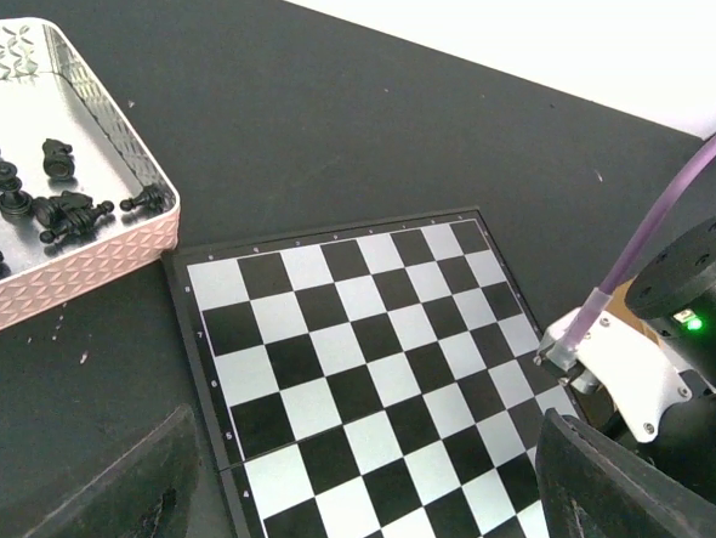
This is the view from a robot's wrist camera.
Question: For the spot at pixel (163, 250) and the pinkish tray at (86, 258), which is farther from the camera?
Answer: the spot at pixel (163, 250)

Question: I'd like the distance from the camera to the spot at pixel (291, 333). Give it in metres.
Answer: about 0.315 metres

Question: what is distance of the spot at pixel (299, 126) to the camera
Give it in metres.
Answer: about 0.429 metres

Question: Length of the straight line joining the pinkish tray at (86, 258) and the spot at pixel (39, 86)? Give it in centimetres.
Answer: about 16.9 centimetres

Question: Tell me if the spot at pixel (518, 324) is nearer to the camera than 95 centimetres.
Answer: yep

